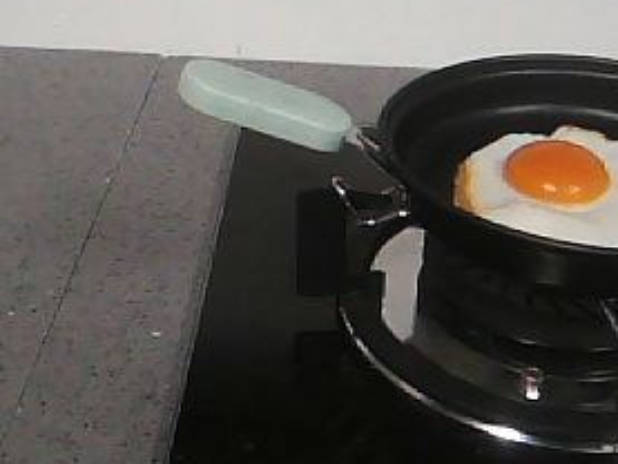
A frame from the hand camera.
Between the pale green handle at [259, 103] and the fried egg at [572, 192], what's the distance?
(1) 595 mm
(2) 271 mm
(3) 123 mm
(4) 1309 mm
3
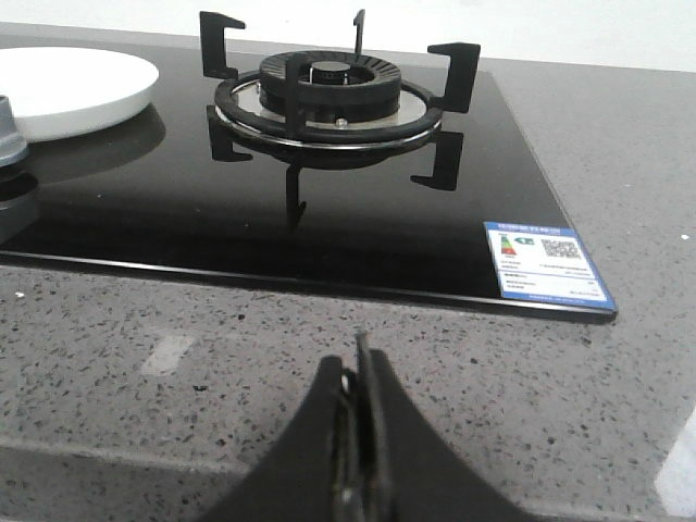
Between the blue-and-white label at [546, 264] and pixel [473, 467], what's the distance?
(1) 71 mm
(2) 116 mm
2
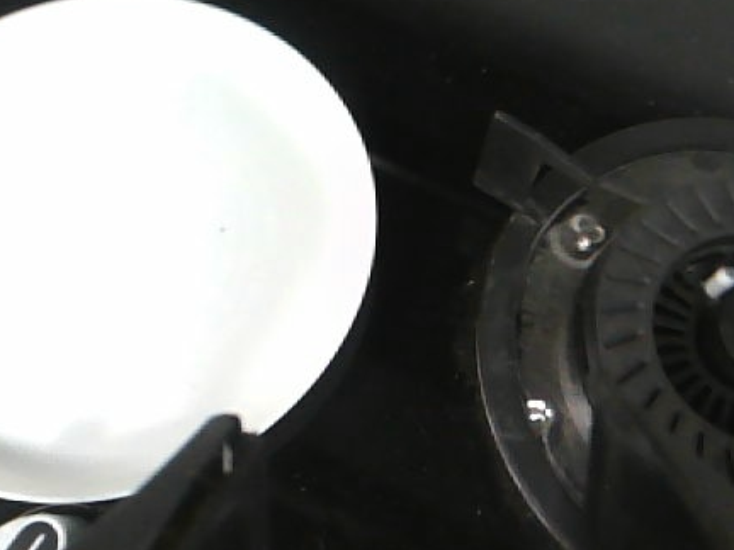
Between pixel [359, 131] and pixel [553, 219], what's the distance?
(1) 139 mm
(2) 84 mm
2
